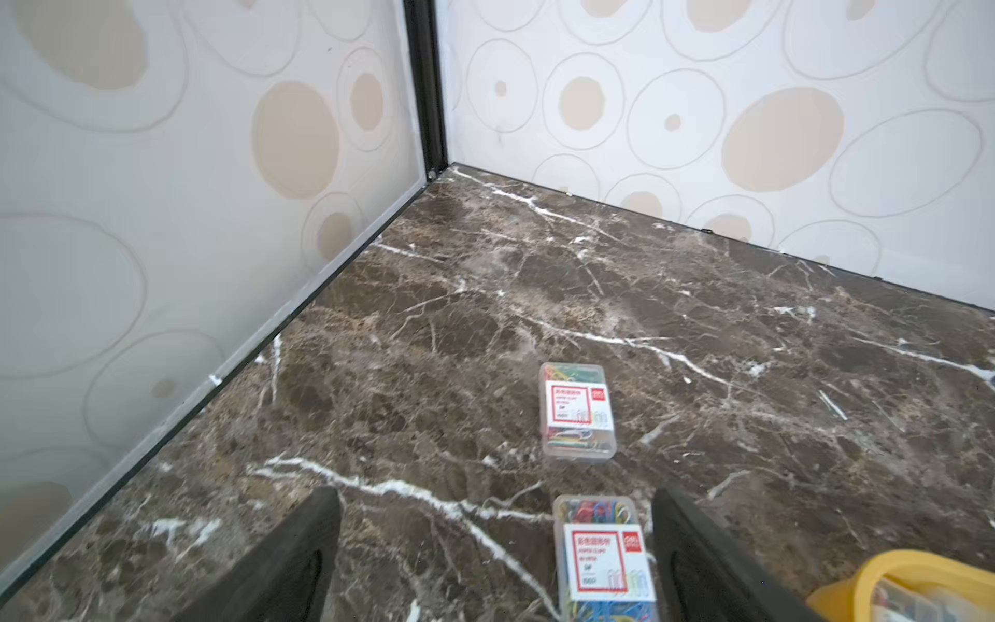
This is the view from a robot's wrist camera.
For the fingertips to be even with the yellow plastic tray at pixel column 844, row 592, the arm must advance 32 millimeters.
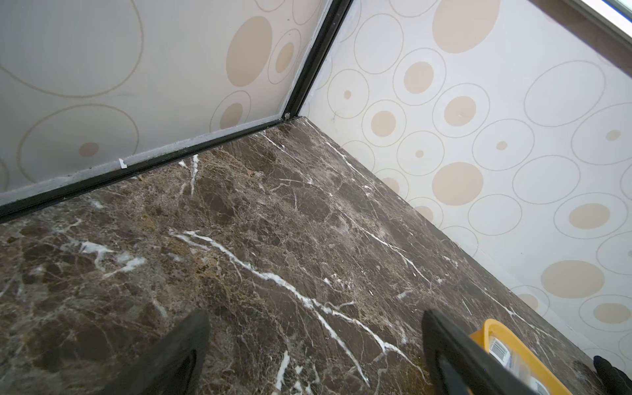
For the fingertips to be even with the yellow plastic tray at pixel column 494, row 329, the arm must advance 114 millimeters.
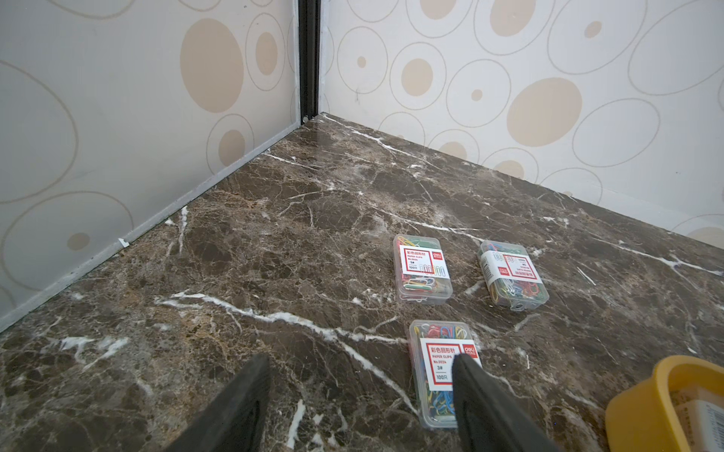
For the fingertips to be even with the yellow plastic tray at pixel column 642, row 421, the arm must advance 33 millimeters.
